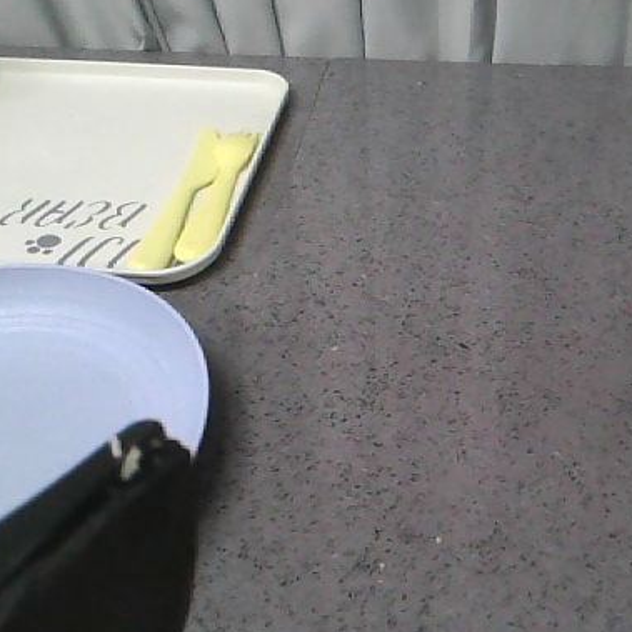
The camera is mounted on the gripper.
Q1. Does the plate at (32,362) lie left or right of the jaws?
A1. left

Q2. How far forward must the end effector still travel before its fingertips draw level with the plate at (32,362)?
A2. approx. 26.8 cm

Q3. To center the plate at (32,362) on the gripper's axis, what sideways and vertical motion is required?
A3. left by 20.5 cm / down by 12.8 cm

